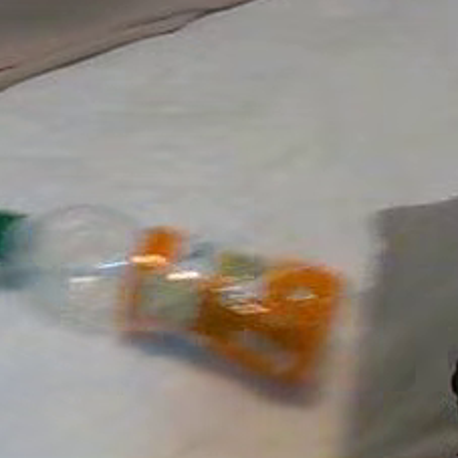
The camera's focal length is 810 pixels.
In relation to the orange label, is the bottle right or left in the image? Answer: left
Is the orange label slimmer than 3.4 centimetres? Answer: no
